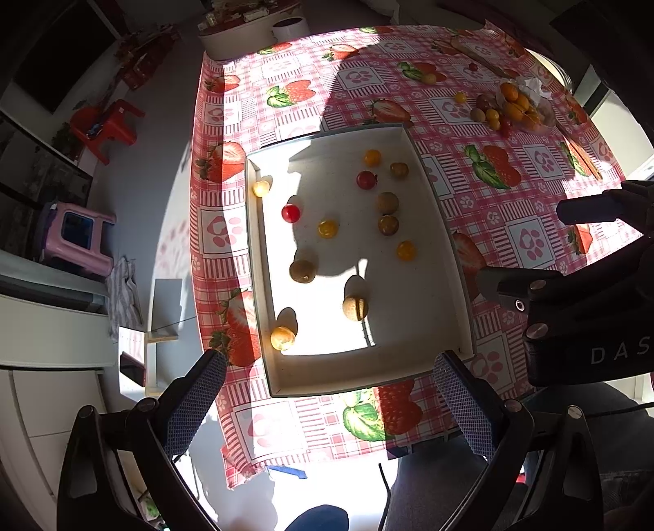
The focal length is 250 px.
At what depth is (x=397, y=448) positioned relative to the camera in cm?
22.4

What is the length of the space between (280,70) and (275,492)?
1363 mm

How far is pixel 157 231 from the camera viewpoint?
39.18 inches

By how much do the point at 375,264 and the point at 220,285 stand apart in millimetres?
177

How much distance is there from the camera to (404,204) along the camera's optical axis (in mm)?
279

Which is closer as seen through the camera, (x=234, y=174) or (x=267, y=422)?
(x=267, y=422)

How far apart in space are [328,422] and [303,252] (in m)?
0.19

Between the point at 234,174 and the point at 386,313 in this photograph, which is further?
the point at 234,174

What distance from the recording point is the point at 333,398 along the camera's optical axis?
248 millimetres

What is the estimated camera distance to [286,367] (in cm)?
25.8

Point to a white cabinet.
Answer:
[49, 322]

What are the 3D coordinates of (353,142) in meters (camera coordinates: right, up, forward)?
(0.032, 0.179, 0.296)

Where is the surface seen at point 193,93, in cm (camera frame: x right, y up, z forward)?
(-94.6, 129.5, 121.6)

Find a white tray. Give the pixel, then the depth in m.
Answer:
[460,286], 0.230 m

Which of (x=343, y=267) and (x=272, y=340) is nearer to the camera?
(x=272, y=340)

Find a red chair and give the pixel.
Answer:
[108,127]

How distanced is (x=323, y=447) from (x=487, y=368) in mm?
204

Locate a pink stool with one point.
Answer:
(77, 235)

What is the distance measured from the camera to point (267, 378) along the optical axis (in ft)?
0.75

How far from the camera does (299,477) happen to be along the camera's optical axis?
229 millimetres

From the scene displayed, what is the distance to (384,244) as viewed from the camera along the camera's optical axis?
0.893 ft
